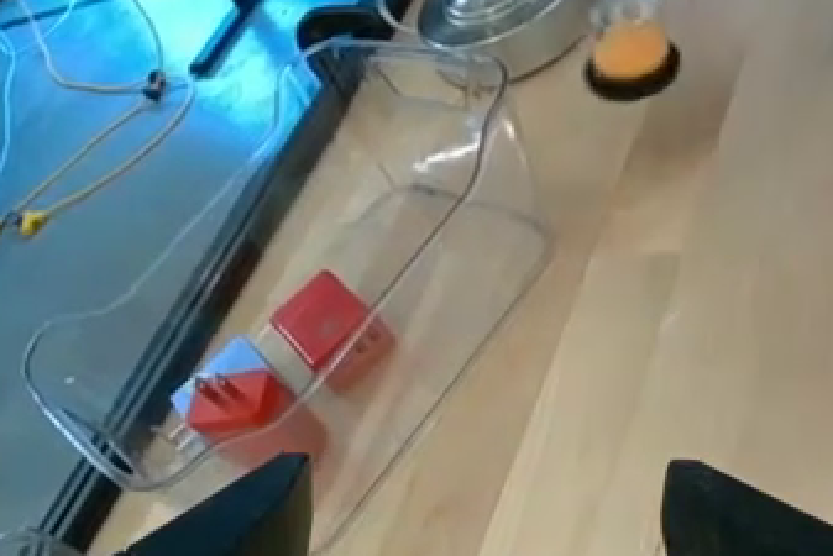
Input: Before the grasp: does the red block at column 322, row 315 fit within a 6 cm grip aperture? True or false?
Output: true
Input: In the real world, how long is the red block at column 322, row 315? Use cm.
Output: 6.3 cm
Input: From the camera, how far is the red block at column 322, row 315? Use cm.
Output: 44.6 cm
